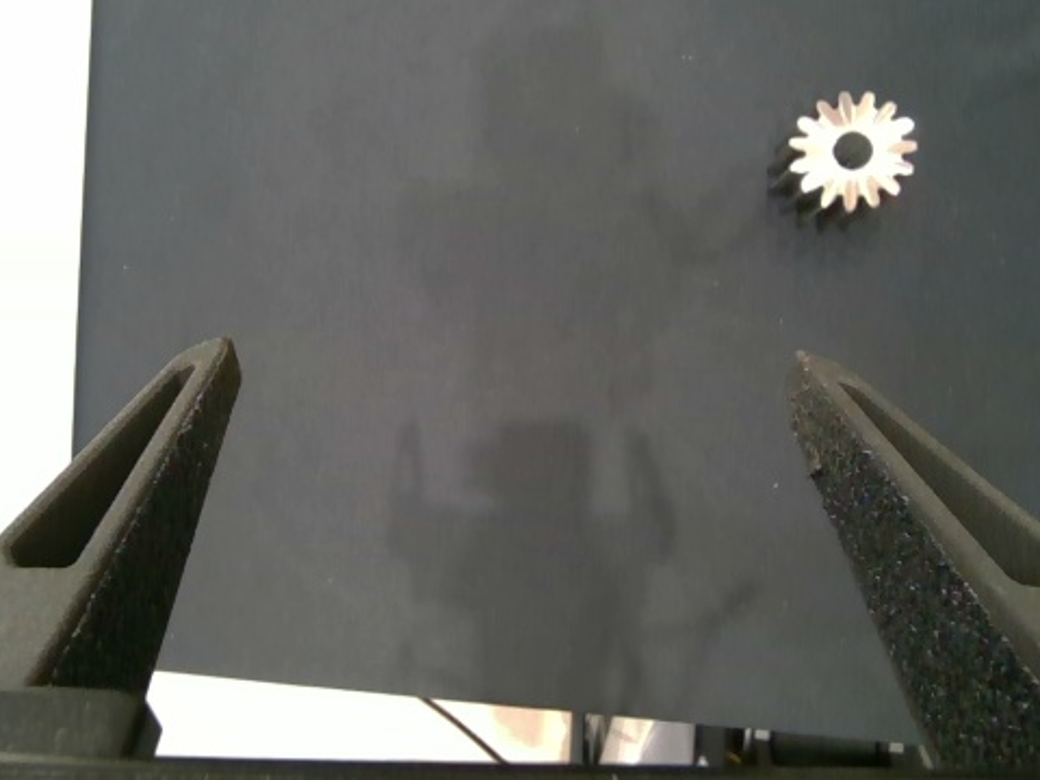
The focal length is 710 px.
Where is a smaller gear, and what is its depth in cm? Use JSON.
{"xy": [846, 163], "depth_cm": 30.4}
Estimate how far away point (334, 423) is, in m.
0.353
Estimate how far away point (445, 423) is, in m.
0.346
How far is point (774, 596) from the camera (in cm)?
32.4
